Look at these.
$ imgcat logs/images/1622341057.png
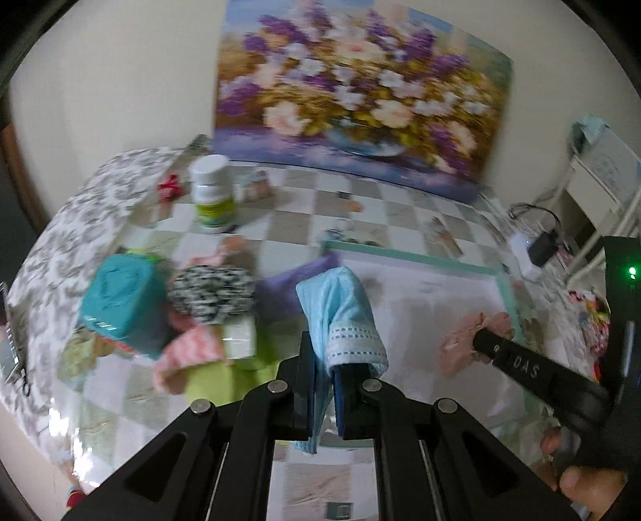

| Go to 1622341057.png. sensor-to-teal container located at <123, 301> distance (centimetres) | 15.7 |
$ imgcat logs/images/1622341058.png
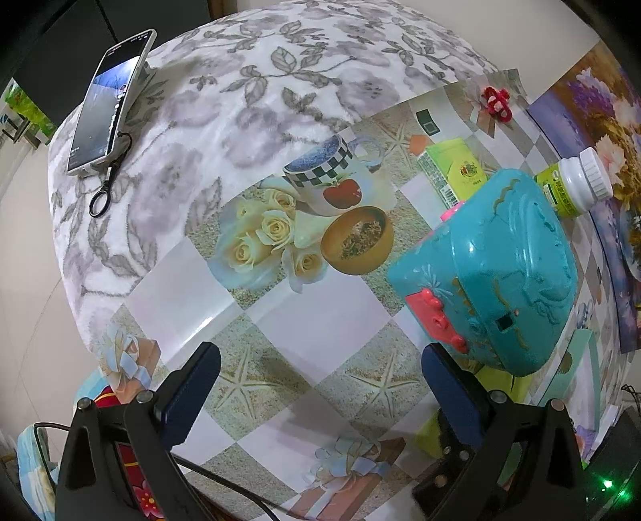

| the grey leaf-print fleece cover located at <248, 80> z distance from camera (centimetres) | 16.6 |
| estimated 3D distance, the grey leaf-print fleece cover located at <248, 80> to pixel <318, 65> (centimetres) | 7.1 |
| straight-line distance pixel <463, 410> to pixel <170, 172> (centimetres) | 22.0 |
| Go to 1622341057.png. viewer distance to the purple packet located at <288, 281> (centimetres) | 21.8 |
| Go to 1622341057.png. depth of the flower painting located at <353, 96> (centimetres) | 36.5 |
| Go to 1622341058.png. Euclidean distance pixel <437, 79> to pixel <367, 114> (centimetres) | 14.0 |
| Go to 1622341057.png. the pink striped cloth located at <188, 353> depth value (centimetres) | 18.2 |
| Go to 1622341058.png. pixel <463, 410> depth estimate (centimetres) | 6.6 |
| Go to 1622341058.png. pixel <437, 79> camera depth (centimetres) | 19.6 |
